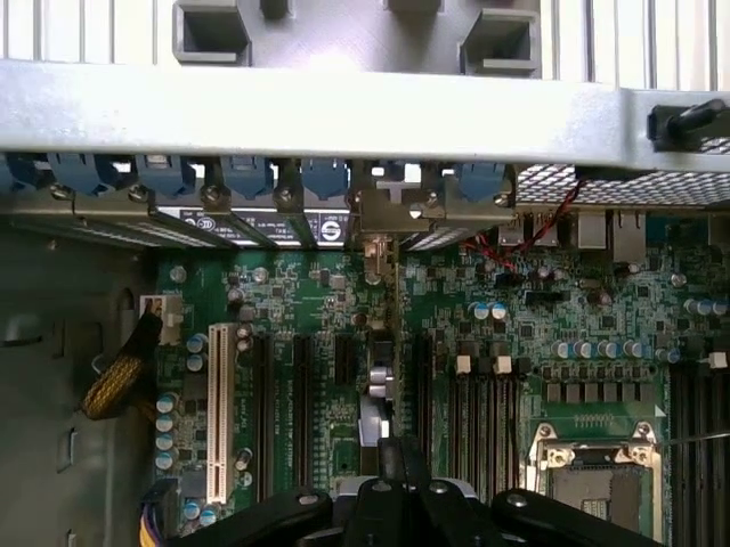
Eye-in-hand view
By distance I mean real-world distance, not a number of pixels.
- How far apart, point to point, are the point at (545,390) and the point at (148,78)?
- 9.1 inches
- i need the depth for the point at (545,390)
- 9.4 inches
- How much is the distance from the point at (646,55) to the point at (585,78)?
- 1.7 inches
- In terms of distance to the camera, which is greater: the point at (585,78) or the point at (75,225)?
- the point at (585,78)
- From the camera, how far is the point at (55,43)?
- 10.0 inches
